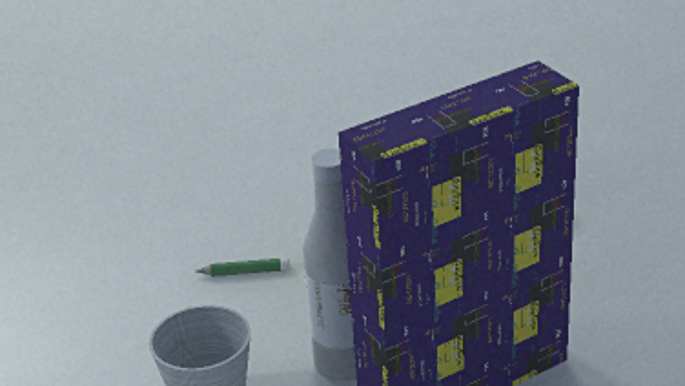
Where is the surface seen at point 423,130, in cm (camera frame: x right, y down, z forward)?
(6.4, -5.0, 103.6)

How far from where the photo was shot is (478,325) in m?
1.15

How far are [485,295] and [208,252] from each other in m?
0.40

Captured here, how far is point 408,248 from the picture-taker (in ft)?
3.49

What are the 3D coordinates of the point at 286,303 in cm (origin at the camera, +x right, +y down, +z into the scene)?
(-5.6, 11.3, 134.9)

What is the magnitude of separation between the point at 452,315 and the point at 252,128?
0.58 m

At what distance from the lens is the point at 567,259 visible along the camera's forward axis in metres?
1.18

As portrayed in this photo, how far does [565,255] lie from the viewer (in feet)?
3.85

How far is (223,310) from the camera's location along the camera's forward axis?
1.22m

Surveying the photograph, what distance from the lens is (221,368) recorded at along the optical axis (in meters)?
1.16

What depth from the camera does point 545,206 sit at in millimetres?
1129

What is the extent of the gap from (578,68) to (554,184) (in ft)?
2.08

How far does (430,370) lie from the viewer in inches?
45.23
